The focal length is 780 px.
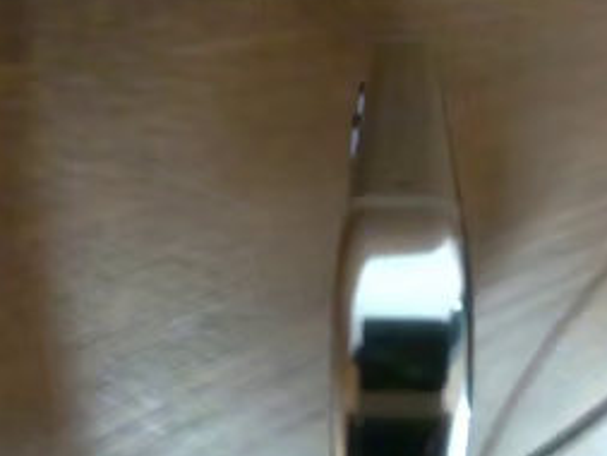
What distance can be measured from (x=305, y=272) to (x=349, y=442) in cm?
12.0

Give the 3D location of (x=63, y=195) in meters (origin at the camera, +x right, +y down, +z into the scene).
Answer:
(-0.040, -0.005, 0.137)

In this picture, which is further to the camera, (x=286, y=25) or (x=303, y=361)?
(x=303, y=361)

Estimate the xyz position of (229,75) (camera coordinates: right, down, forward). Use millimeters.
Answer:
(-13, -28, 150)

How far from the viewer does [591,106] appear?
0.790 ft

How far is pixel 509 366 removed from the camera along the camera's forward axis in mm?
260

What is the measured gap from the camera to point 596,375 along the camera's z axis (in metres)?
0.314

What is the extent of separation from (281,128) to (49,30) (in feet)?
0.165

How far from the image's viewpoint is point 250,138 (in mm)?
158

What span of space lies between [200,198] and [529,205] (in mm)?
119

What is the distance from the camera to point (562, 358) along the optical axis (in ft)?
0.941

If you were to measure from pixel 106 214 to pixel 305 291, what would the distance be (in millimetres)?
55

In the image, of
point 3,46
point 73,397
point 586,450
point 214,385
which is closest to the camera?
point 3,46

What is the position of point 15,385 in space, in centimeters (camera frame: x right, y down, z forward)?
(-5.0, 2.8, 14.2)

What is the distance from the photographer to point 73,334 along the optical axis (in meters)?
0.146

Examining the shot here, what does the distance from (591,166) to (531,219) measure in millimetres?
34

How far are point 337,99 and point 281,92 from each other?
0.015 metres

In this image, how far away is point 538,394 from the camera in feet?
0.932

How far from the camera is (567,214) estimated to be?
0.829 ft

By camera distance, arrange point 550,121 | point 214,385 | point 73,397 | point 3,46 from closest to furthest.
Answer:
point 3,46 < point 73,397 < point 214,385 < point 550,121

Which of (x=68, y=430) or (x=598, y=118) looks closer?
(x=68, y=430)

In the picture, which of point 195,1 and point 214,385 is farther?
point 214,385

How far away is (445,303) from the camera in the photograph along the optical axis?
59 millimetres
